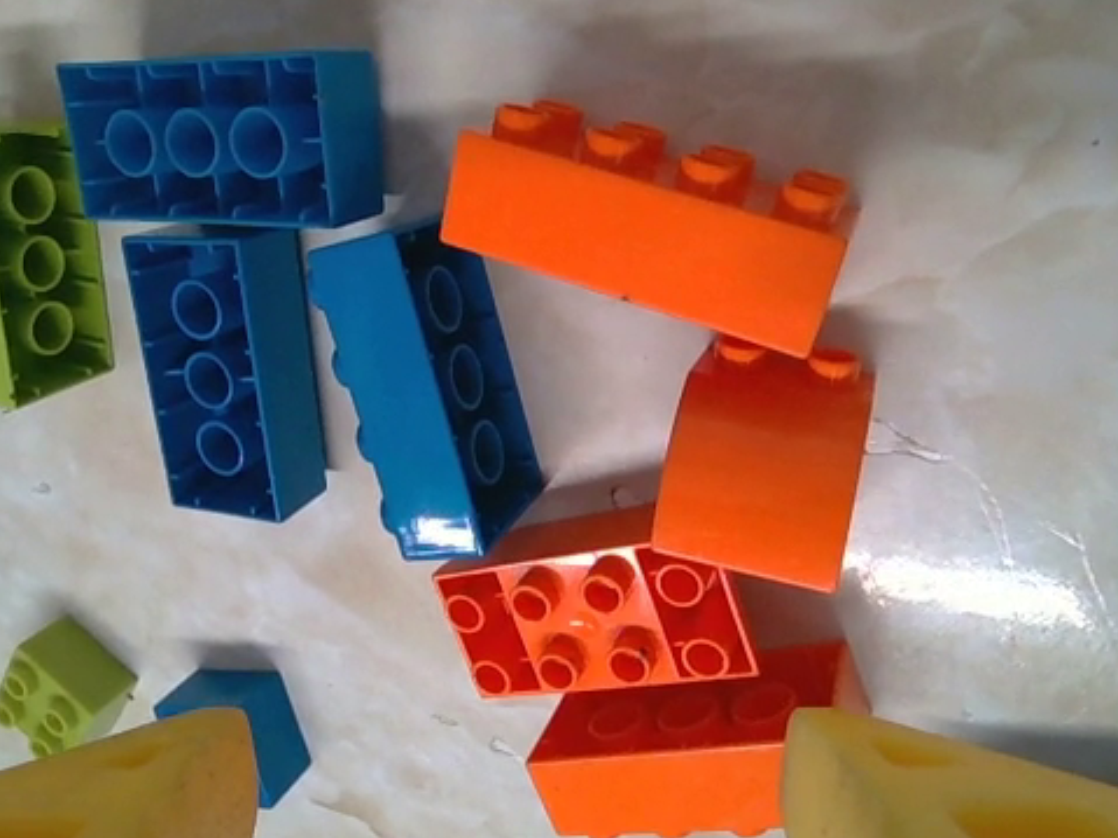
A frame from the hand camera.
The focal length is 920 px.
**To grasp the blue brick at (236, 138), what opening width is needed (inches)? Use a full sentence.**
Measured across, the blue brick at (236, 138) comes to 1.2 in.

